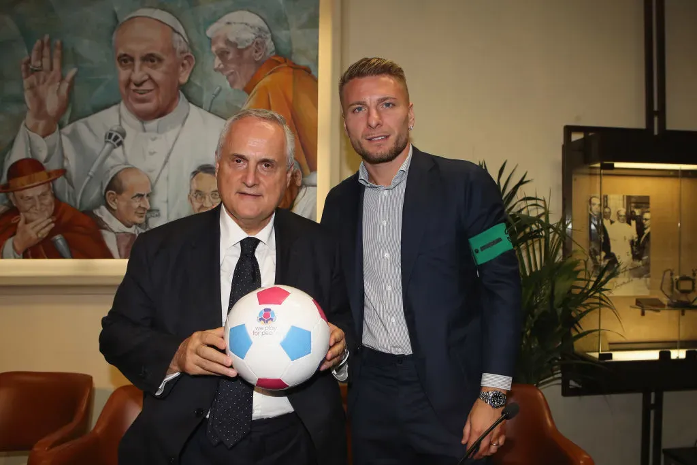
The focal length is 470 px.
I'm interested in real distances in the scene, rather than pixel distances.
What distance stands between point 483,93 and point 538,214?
94 centimetres

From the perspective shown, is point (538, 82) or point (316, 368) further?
point (538, 82)

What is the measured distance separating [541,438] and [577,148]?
1944 millimetres

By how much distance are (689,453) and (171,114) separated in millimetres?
4092

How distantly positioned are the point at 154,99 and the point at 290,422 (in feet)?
7.57

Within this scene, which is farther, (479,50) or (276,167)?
(479,50)

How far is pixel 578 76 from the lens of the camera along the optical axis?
344cm

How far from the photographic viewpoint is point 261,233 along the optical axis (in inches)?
66.1

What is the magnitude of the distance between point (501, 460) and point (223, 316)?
1891mm

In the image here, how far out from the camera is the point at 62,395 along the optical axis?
8.93 feet

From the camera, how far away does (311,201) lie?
313 cm

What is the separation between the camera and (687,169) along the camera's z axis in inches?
129

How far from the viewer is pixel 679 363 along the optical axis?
3.12 m

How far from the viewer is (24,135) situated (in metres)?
2.94

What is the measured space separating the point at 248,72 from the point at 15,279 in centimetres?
195

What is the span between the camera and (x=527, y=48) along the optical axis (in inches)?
133

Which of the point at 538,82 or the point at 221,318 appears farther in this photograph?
the point at 538,82

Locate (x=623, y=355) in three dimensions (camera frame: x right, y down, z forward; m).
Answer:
(1.85, 0.83, 3.18)

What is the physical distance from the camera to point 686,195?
330 centimetres

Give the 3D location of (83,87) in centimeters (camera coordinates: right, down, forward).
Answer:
(-166, -91, 296)

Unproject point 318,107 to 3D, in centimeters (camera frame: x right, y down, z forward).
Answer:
(-19, -82, 310)
